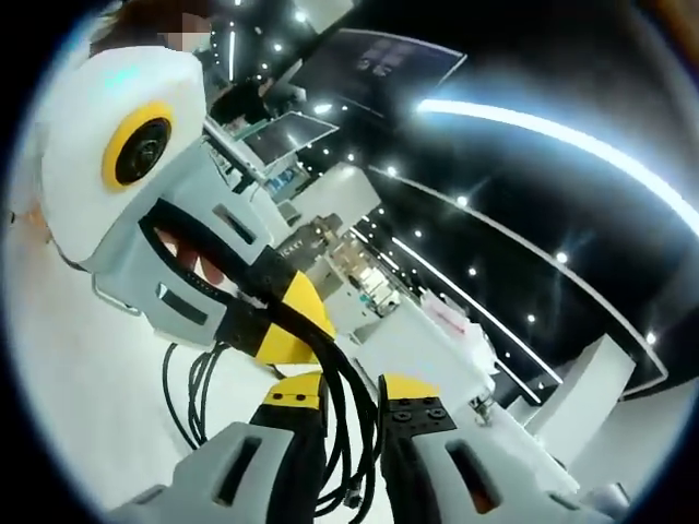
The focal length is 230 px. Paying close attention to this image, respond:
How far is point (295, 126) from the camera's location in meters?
0.641

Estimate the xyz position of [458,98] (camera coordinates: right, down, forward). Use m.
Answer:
(0.995, -1.673, 1.754)

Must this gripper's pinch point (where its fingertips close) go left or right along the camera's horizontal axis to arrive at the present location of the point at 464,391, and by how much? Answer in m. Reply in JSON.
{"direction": "right", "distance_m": 0.275}

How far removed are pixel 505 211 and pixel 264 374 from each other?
10.602 feet

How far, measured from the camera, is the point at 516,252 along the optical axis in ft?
9.525

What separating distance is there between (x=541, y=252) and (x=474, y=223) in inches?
56.43

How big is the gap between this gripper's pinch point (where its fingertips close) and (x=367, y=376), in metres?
0.657

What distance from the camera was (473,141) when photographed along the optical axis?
226.9 centimetres

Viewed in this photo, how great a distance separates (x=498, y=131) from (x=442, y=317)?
231.0cm

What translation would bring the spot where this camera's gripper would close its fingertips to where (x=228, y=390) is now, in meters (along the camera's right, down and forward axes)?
(-0.165, 0.094, 0.081)

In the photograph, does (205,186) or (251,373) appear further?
(251,373)

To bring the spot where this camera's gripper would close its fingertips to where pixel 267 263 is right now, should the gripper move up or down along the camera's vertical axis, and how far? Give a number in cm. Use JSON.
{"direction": "up", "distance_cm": 5.5}

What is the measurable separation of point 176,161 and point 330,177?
196.43 inches

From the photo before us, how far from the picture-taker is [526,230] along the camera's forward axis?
2441 mm

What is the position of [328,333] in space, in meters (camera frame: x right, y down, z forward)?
(-0.019, 0.042, 0.132)

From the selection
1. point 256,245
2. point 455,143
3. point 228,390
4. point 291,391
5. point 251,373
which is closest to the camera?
point 291,391

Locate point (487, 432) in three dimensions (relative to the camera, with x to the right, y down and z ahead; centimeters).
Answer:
(33.7, 45.1, 41.7)

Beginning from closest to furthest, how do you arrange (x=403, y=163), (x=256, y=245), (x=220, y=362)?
(x=256, y=245) < (x=220, y=362) < (x=403, y=163)

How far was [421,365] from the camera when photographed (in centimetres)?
61.9

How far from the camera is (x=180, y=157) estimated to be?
2.88 inches

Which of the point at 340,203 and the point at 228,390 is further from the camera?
the point at 340,203

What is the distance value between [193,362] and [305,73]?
3.289ft

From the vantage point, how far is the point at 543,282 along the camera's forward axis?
2.654 m

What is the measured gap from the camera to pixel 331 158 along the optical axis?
5.190 m

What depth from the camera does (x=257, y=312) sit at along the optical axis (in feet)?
0.339

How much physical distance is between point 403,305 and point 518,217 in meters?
2.658

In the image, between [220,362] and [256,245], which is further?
[220,362]
